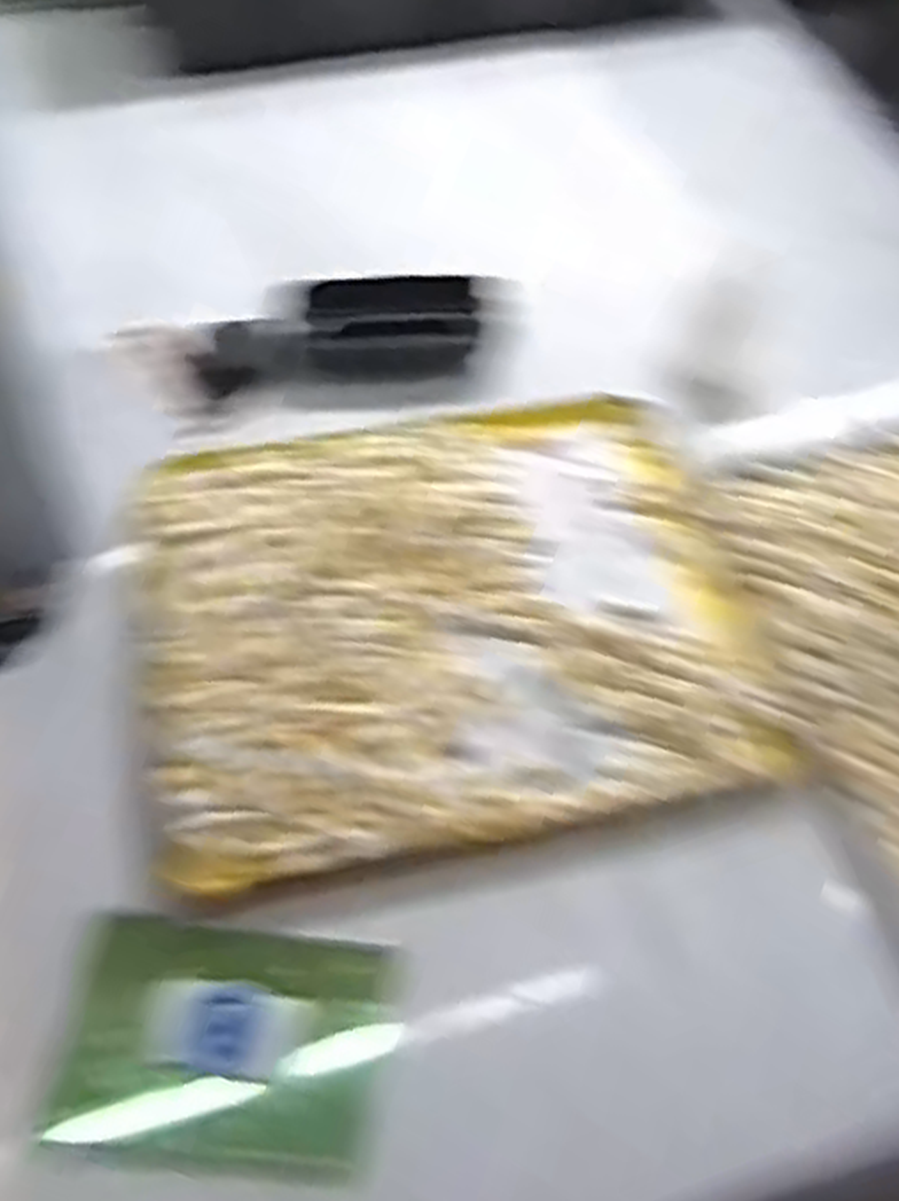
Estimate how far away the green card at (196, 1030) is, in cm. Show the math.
Opposite edges: (72, 1009), (391, 1054)
Physical size ≈ 10.4 cm
Apparent size = √((391 − 72)² + (1054 − 1009)²) = 322 px
Focal length ≈ 1080 px
Depth = focal length × physical size ÷ apparent size = 1080 × 10.4 ÷ 322 = 34.9 cm
